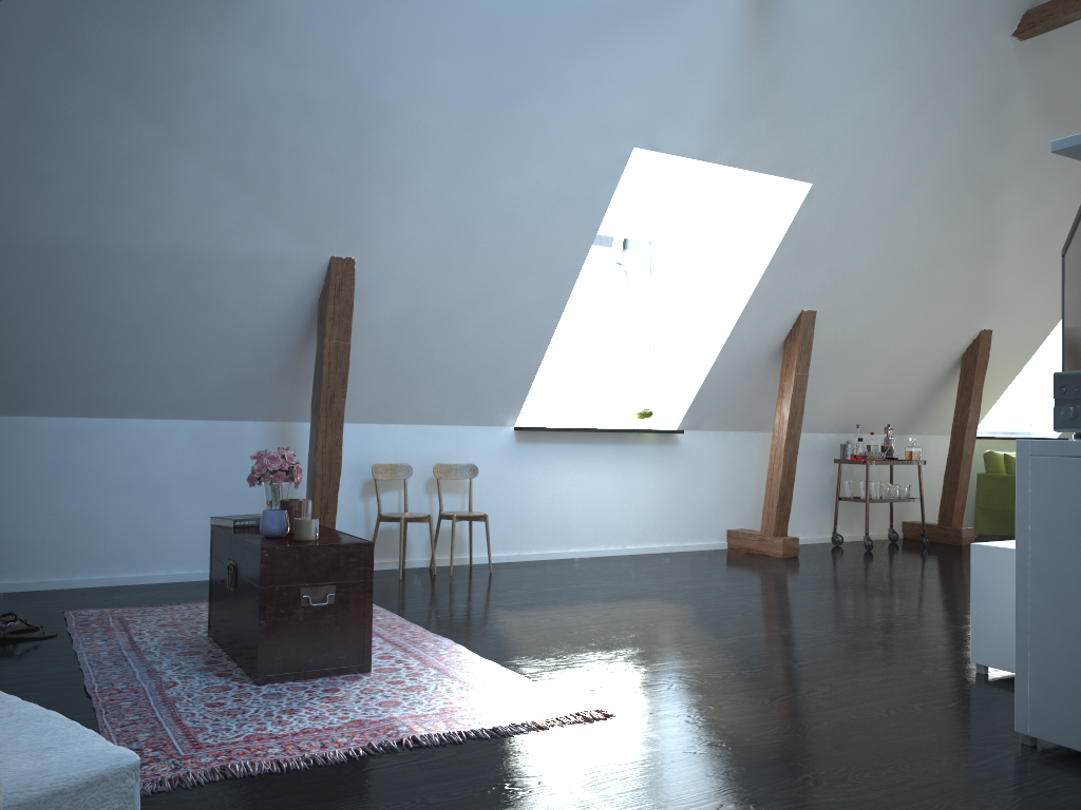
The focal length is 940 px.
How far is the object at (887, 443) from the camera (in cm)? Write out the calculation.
Edges: (887, 425), (888, 459)
Actual size: about 29.8 cm
Apparent size = sqrt((888 - 887)^2 + (459 - 425)^2) = 34 px
Distance = focal length * actual size / apparent size = 940 * 29.8 / 34 = 823.9 cm
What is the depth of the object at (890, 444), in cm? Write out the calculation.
Edges: (888, 424), (893, 460)
Actual size: about 30.3 cm
Apparent size = sqrt((893 - 888)^2 + (460 - 424)^2) = 36 px
Distance = focal length * actual size / apparent size = 940 * 30.3 / 36 = 791.2 cm
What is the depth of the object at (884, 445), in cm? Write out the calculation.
Edges: (886, 426), (883, 459)
Actual size: about 28.7 cm
Apparent size = sqrt((886 - 883)^2 + (459 - 426)^2) = 33 px
Distance = focal length * actual size / apparent size = 940 * 28.7 / 33 = 817.5 cm
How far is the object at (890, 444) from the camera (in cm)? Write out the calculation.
Edges: (888, 424), (893, 459)
Actual size: about 29.6 cm
Apparent size = sqrt((893 - 888)^2 + (459 - 424)^2) = 35 px
Distance = focal length * actual size / apparent size = 940 * 29.6 / 35 = 795.0 cm
